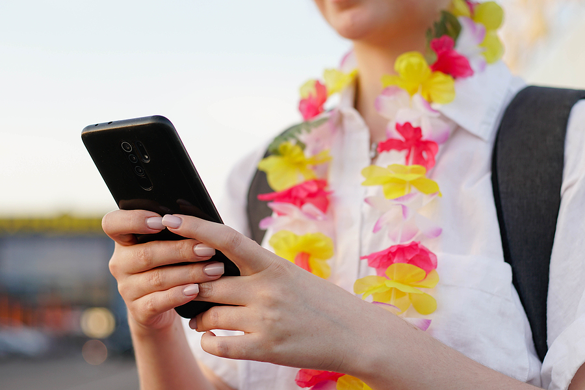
Question: Which sits in front relative to the camera, the surface at (401,281) or the black smartphone?
Answer: the black smartphone

Question: Is the surface at (563,278) in front of the surface at (273,300), as seen from the camera?
Answer: nope

Question: If I drew a straight line from the black smartphone located at (153,178) to the surface at (563,278), how long would it be?
Answer: 35.1 cm

